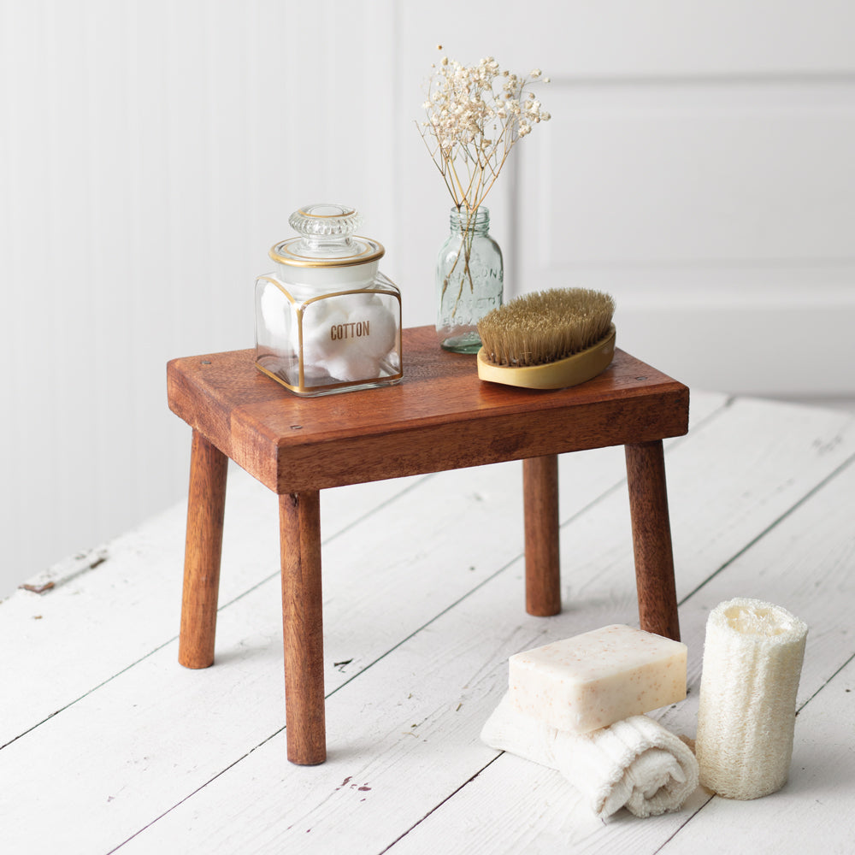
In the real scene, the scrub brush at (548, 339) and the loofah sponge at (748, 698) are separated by 0.31 m, point to point.
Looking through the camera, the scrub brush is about 1.51 m away.
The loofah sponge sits 1.43 m from the camera.
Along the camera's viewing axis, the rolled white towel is 1.43 m out.
